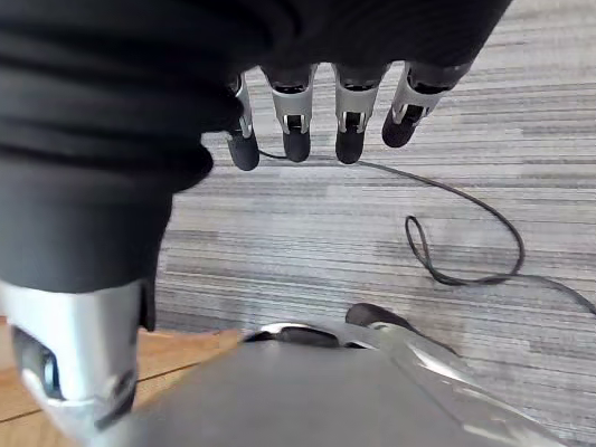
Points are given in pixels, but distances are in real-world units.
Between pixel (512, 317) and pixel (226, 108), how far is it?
The distance is about 58 centimeters.
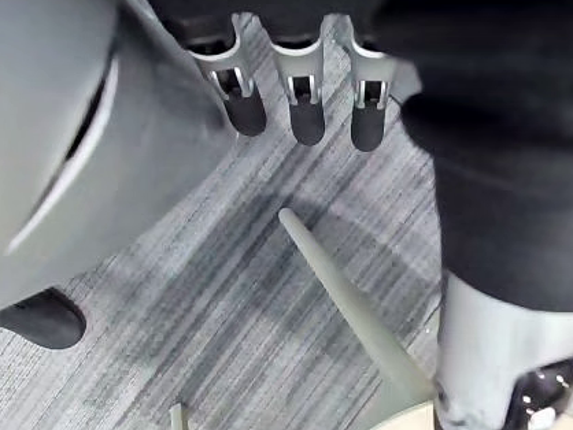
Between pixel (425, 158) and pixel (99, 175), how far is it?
The distance is about 59 centimeters.
